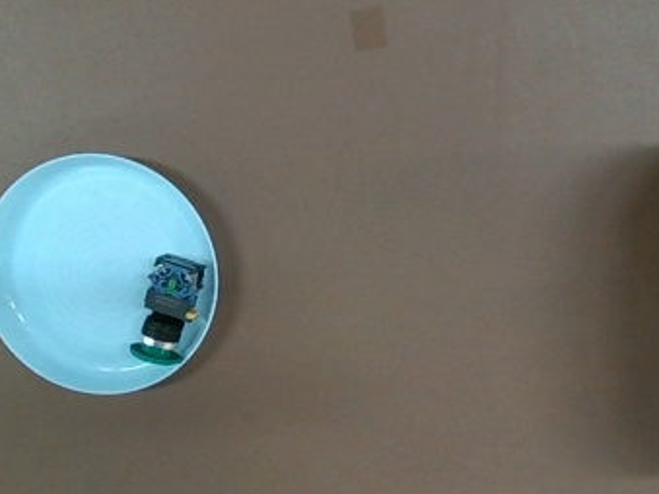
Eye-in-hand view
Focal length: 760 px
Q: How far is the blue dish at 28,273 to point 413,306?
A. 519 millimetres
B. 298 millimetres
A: B. 298 millimetres
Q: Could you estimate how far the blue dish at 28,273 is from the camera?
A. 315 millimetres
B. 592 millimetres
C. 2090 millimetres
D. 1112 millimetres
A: B. 592 millimetres
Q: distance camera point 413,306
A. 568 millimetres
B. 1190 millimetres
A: A. 568 millimetres
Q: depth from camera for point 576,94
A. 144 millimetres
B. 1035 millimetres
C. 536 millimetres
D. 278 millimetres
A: C. 536 millimetres
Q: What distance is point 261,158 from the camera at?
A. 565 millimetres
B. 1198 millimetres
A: A. 565 millimetres
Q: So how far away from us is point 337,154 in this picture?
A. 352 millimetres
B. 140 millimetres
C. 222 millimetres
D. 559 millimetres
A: D. 559 millimetres
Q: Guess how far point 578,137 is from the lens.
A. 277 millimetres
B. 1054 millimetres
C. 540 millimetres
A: C. 540 millimetres
